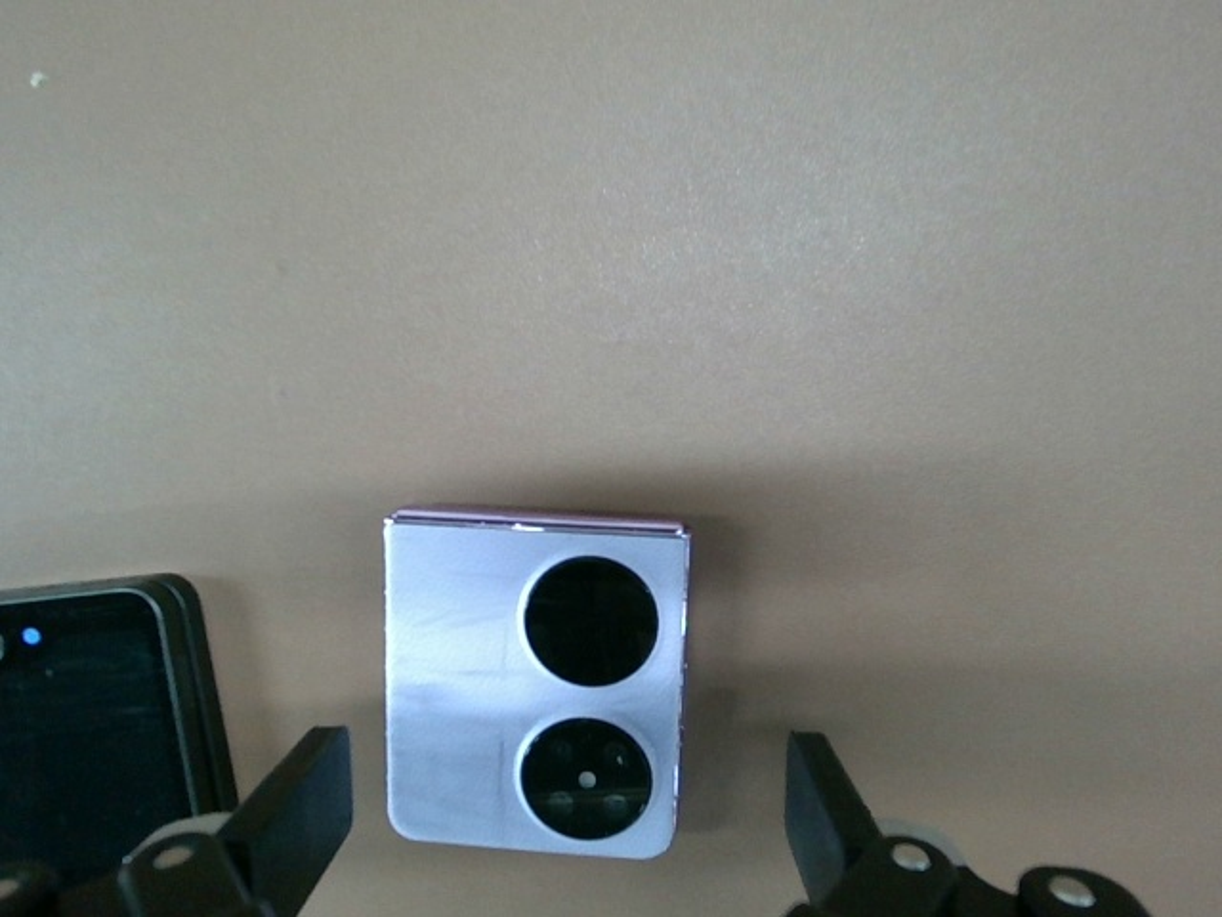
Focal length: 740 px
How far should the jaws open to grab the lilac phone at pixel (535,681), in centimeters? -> My estimate is 7 cm.
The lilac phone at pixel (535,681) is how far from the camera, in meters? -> Approximately 0.18 m.
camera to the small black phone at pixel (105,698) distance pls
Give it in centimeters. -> 19 cm or so.
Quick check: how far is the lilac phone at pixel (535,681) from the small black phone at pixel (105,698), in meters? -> Looks like 0.12 m.
